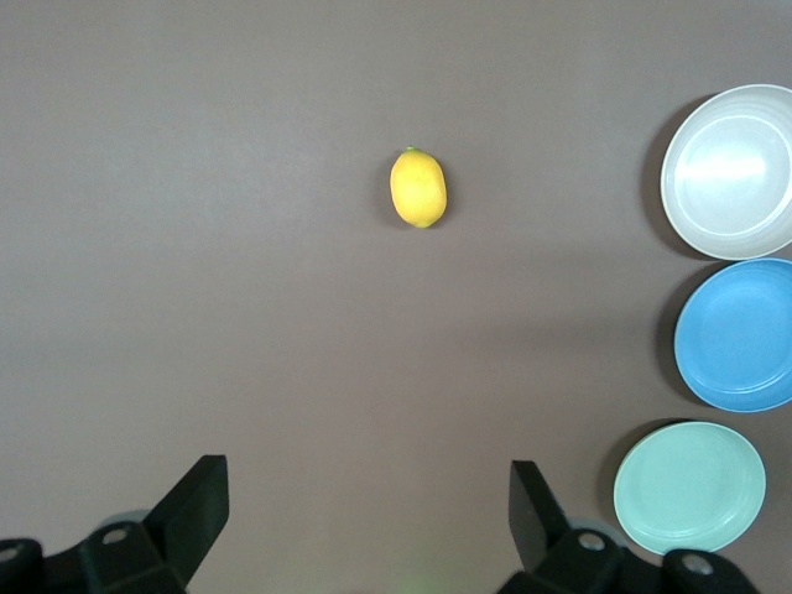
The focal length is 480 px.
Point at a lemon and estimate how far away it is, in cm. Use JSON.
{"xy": [416, 173], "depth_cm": 52.5}
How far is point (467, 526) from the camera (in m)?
0.668
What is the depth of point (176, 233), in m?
0.598
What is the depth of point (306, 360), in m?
0.627
